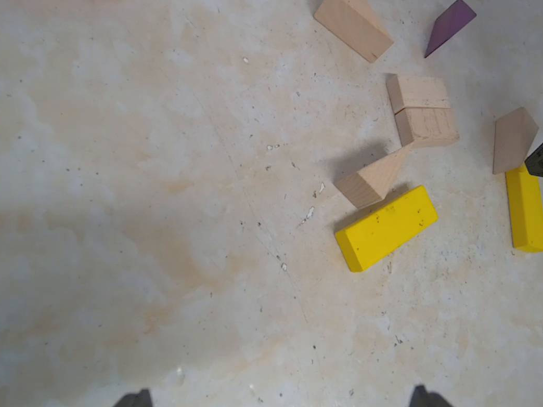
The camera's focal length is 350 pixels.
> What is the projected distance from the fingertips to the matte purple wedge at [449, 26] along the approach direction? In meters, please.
0.299 meters
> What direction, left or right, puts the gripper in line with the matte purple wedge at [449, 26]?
right
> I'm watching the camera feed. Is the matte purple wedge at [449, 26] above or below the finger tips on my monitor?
above
